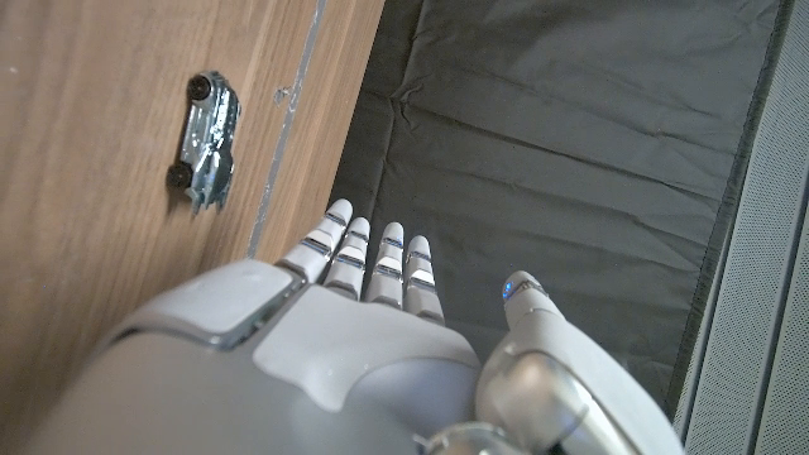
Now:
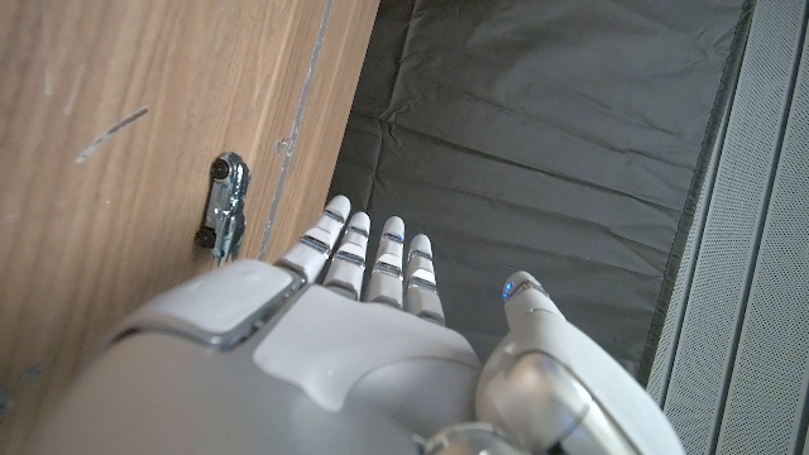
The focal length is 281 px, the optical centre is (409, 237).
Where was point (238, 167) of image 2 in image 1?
[223, 90]
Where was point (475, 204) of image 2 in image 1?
[493, 190]
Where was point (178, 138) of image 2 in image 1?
[135, 20]
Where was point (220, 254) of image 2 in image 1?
[199, 198]
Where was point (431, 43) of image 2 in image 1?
[447, 18]
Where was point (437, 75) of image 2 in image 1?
[454, 51]
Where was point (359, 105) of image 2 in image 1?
[370, 83]
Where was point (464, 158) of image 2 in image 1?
[481, 140]
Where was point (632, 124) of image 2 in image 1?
[665, 105]
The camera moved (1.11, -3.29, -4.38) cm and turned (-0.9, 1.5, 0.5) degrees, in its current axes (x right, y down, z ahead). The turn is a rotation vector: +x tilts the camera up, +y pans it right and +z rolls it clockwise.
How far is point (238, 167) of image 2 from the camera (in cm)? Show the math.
Match in image 1: (223, 90)
Lens distortion: small, but non-square pixels can throw off triangulation
Depth by eye: about 20.0 cm
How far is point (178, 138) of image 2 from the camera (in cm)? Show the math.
Match in image 1: (135, 20)
Lens distortion: small, but non-square pixels can throw off triangulation
Depth by eye: about 15.6 cm
